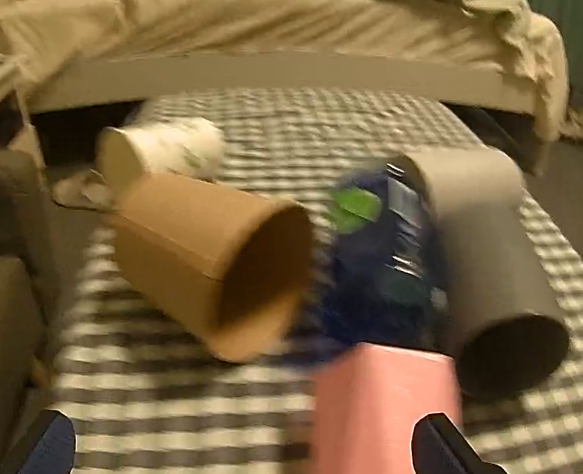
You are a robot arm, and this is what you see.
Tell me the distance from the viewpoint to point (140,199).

Maybe 0.230 metres.

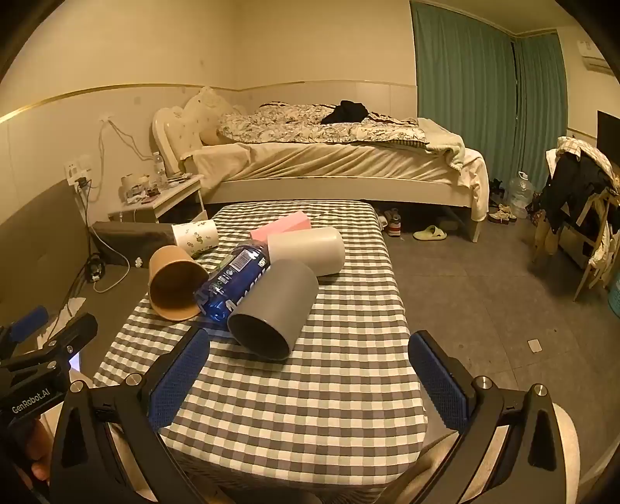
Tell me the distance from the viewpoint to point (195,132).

Maybe 1.448 metres.

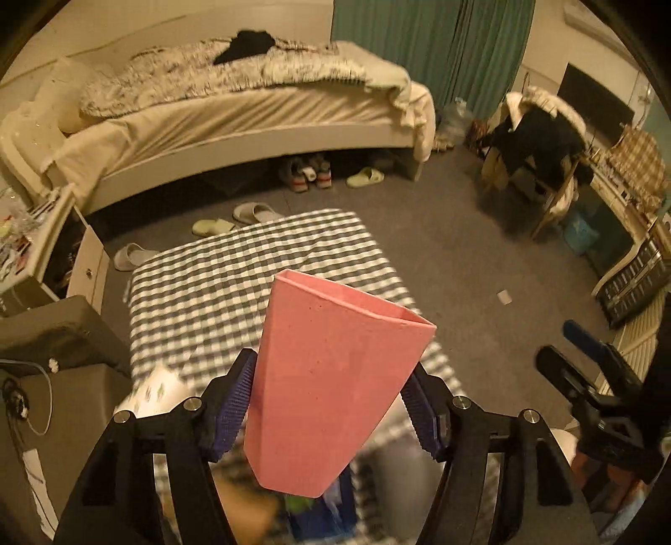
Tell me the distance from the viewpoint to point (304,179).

Maybe 1.242 metres.

